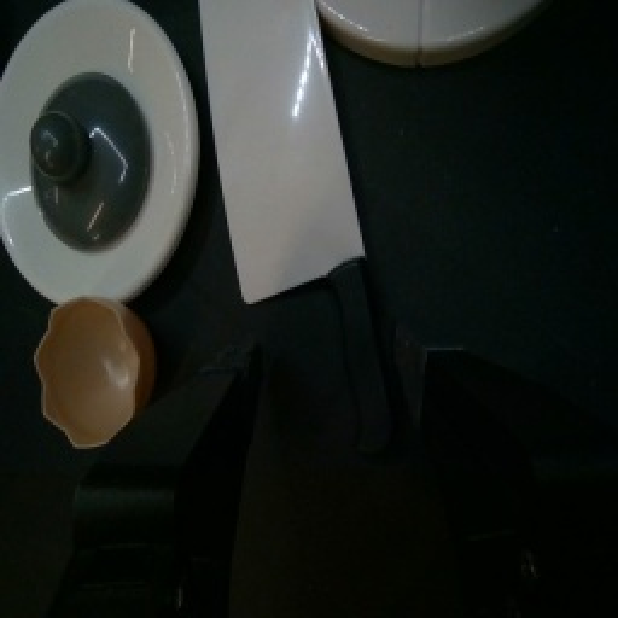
Q1. Estimate the distance from the camera to pixel (x=587, y=319).
A1. Approximately 4.7in.

Q2. Need depth of pixel (x=348, y=445) from the camera.
A2. Approximately 5.1in.

Q3. Checking: how far is pixel (x=380, y=276) from my camera right now?
A3. Approximately 5.2in.

Q4. What's the distance to pixel (x=426, y=203) from the camera position?
A4. Approximately 5.1in.

Q5. From the camera, how far is pixel (x=32, y=462)?
A5. Approximately 6.1in.

